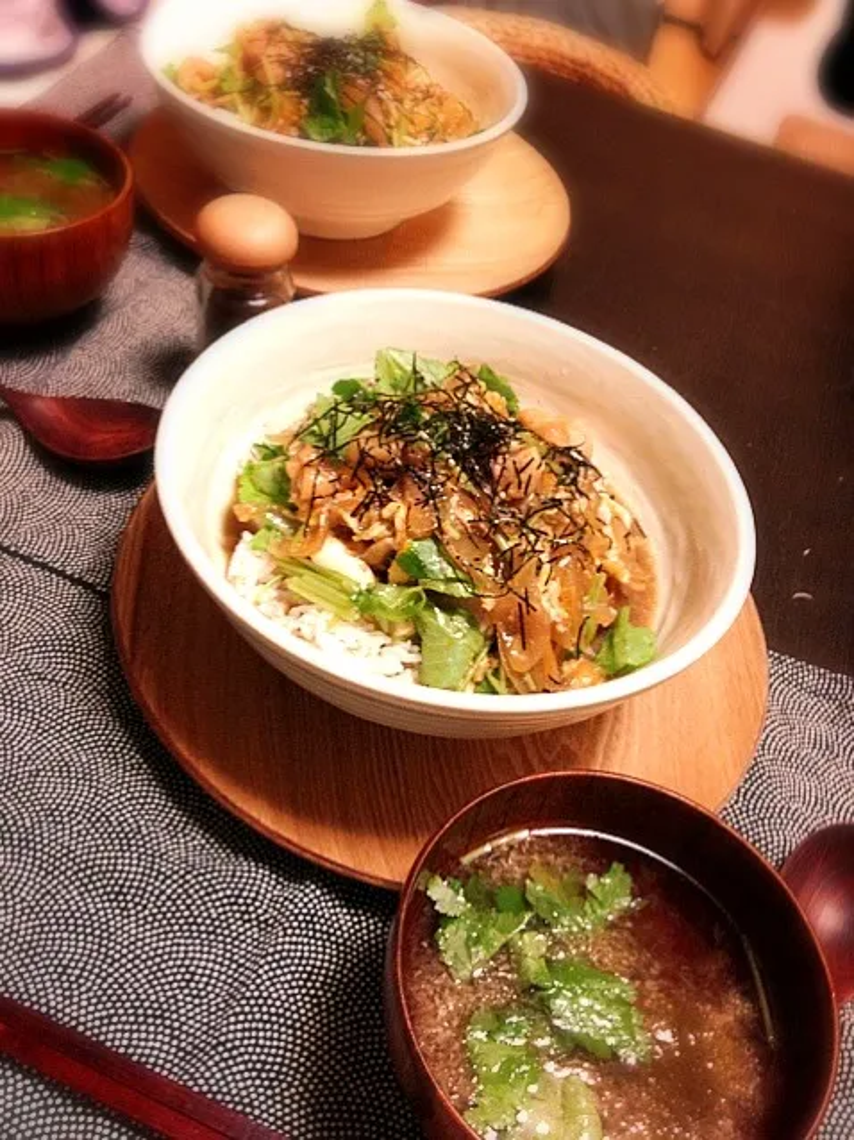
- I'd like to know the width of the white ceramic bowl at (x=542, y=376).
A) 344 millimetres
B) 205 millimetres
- B
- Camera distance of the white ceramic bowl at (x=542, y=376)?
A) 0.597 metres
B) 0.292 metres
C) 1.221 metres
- A
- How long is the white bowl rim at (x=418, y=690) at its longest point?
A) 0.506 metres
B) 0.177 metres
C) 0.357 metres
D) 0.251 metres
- B
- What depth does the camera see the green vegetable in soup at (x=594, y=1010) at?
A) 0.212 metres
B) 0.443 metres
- B
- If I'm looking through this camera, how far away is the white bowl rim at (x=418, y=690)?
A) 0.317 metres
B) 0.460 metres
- B
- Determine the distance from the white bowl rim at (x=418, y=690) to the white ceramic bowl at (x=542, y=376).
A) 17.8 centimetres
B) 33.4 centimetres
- A
